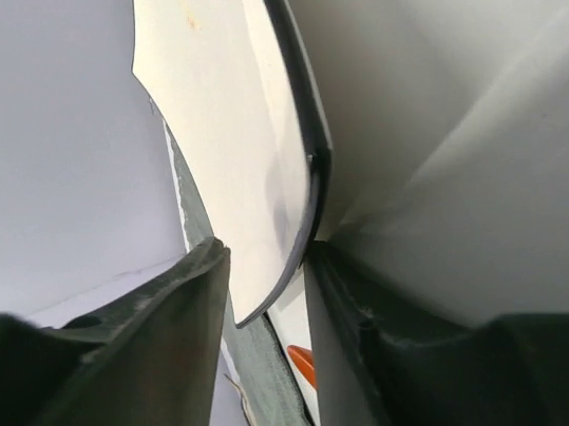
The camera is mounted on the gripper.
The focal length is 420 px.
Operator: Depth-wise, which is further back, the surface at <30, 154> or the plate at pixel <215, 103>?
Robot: The surface at <30, 154>, by depth.
